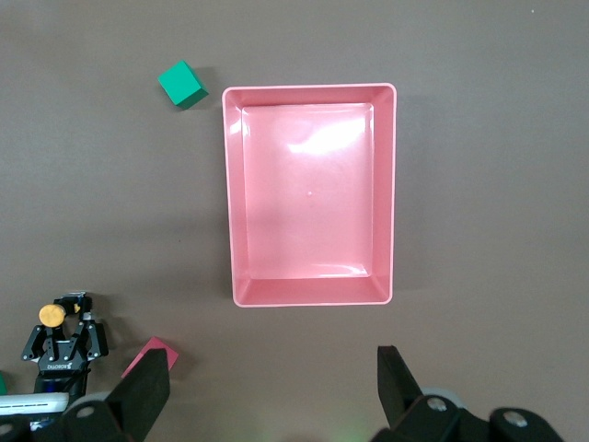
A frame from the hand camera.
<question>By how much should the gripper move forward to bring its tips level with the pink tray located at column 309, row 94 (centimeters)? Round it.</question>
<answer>About 39 centimeters.</answer>
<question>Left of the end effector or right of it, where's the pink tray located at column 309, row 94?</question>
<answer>I'd say right.</answer>
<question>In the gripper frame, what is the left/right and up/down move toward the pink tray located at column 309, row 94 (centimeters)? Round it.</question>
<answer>Shift 3 centimeters to the right and 21 centimeters up.</answer>
